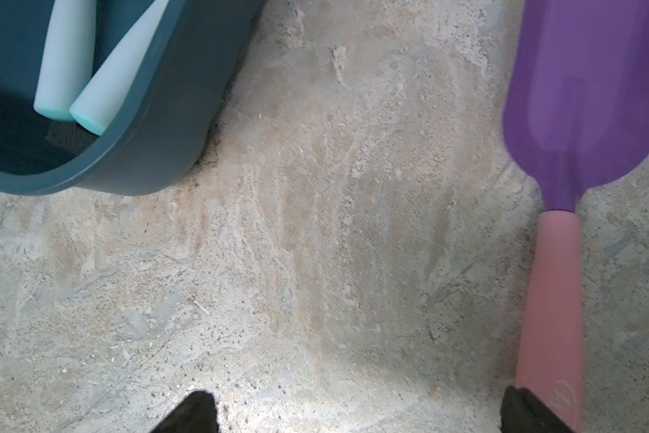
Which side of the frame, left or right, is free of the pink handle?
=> Left
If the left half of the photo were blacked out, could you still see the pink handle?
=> Yes
